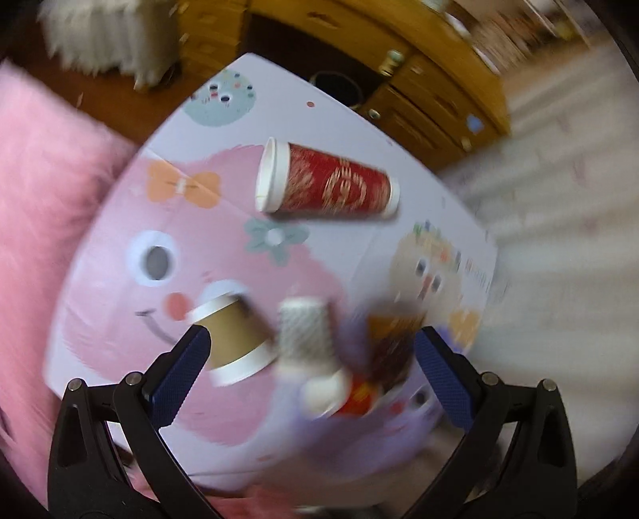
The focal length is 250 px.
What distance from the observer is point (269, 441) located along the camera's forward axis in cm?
25.5

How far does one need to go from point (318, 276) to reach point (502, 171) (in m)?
0.605

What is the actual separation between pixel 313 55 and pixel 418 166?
549 millimetres

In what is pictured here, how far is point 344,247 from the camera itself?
0.322 meters

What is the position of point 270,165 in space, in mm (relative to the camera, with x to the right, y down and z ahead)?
(-42, -86, 225)

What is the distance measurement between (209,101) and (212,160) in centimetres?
10.5

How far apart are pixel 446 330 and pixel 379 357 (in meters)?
0.184

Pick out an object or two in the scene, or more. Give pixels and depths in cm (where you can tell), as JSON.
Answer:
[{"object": "brown cup", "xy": [233, 339], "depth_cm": 21.7}, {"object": "pink blanket", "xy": [36, 191]}]

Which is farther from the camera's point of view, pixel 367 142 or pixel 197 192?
pixel 367 142

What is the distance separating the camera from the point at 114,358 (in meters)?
0.208

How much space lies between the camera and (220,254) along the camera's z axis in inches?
10.65

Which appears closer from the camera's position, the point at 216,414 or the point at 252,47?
the point at 216,414

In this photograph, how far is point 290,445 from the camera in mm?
262

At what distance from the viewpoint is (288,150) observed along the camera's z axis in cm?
22.4

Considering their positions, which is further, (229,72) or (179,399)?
(229,72)

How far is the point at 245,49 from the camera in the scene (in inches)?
25.65

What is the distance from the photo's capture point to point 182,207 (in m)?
0.261

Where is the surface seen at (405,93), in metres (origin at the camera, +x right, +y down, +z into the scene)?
(0.267, -0.463, 0.566)
